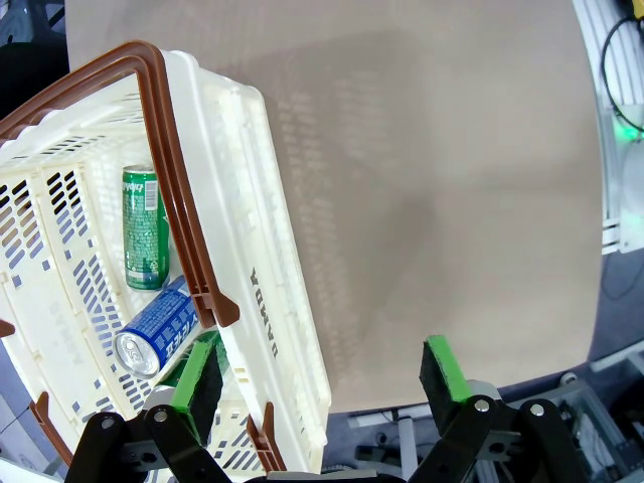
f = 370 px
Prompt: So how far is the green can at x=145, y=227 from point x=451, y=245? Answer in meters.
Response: 0.315 meters

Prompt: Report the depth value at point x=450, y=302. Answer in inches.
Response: 15.0 inches

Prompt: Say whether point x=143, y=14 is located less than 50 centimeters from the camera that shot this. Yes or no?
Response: Yes

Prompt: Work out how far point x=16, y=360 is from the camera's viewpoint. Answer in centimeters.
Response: 23.8 centimeters

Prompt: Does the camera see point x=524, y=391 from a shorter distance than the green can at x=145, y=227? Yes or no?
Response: No

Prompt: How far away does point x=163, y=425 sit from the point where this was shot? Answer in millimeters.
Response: 88 millimeters

